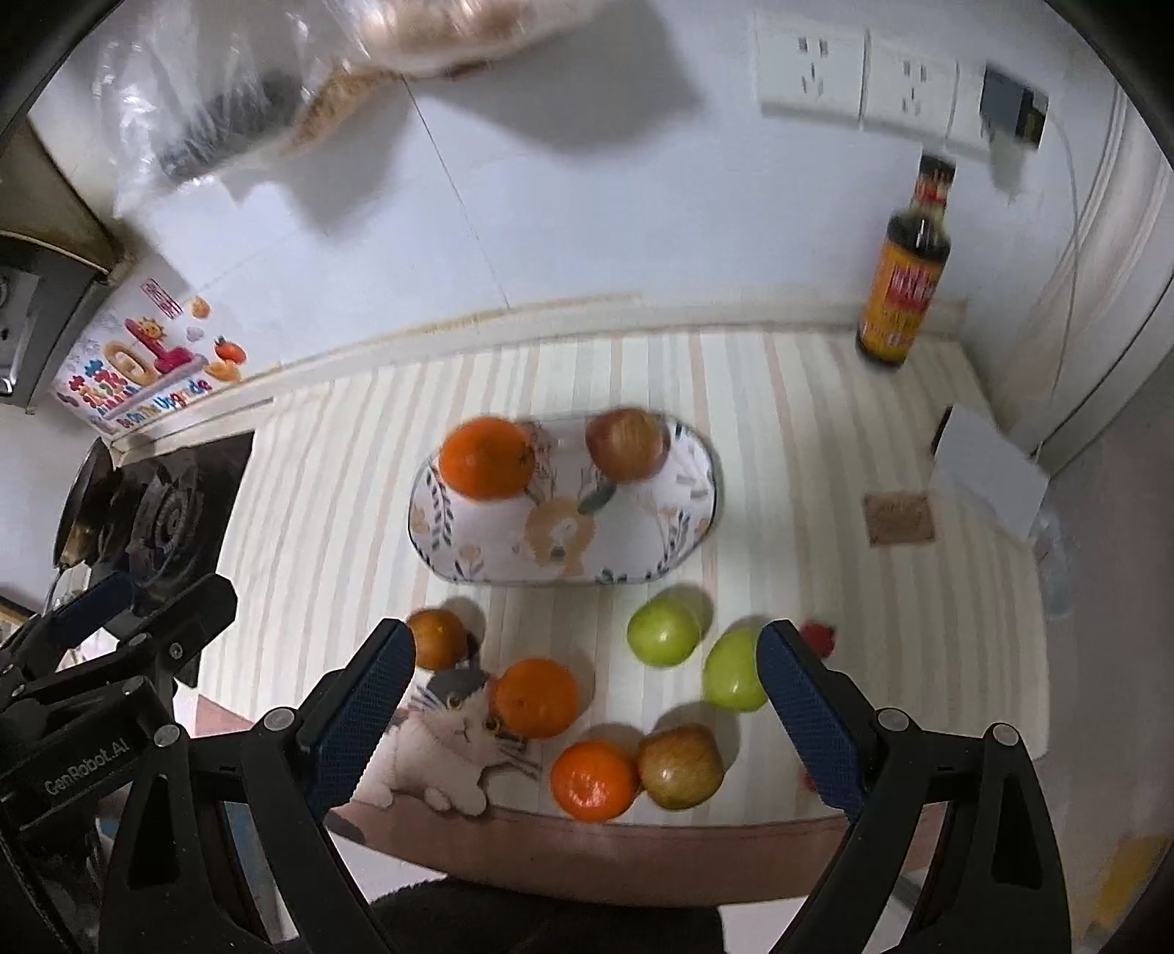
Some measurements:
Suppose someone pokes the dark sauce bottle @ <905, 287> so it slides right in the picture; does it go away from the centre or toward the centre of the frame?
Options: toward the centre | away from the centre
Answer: away from the centre
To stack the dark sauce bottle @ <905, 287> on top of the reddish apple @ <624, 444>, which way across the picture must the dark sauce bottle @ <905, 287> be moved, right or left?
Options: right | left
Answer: left
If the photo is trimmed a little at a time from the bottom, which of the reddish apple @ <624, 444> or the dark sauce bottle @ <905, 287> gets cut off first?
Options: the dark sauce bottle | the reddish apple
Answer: the reddish apple
